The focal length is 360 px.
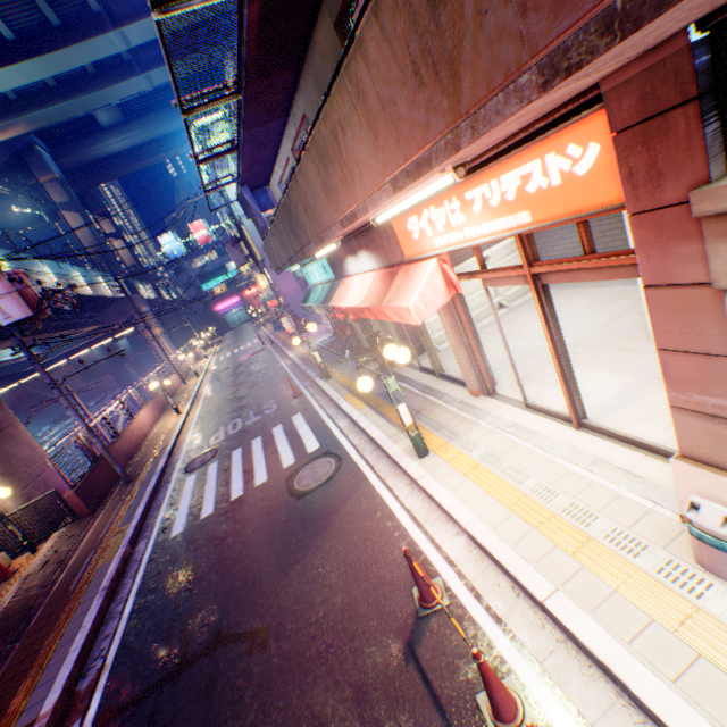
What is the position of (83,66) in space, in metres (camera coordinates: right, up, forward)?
(-19.98, 21.20, 25.94)

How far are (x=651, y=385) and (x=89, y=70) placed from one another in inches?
1628

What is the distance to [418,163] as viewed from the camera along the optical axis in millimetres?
3215

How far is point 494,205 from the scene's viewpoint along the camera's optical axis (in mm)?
4035

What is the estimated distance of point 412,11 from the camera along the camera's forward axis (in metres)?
2.43

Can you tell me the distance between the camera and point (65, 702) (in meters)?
5.43

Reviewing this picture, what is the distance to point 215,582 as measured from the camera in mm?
6496

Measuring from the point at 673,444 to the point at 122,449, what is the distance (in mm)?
17806

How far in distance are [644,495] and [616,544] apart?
76 cm

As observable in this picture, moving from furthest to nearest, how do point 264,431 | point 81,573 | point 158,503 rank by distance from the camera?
point 264,431 > point 158,503 > point 81,573

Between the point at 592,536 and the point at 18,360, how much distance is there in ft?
149

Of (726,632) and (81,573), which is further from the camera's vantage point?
(81,573)

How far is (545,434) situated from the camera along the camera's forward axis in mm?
5863

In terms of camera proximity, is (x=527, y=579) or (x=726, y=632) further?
(x=527, y=579)

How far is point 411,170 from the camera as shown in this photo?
336 centimetres

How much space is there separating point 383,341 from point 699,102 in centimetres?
1024

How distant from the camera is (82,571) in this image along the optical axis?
337 inches

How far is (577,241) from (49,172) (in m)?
46.0

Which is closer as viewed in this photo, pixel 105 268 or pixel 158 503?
pixel 158 503

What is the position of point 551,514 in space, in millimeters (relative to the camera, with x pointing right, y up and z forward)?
(2344, -1876, 4531)

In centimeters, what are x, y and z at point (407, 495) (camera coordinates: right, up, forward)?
(76, -229, 630)

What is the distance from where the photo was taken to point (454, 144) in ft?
8.95

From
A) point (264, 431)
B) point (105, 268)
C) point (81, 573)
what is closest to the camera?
point (81, 573)
